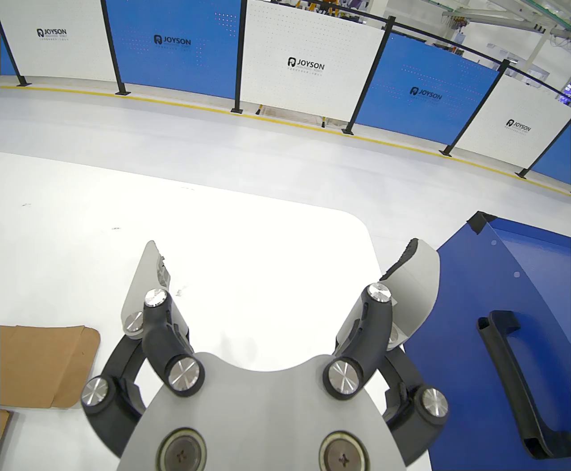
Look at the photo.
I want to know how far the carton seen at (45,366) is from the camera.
20.2 centimeters
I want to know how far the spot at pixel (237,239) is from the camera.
35.6 centimeters
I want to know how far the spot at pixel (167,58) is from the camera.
223.3 centimeters
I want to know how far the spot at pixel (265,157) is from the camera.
195.0 centimeters
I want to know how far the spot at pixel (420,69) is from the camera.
221.9 centimeters
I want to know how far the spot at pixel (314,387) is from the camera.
5.6 centimeters
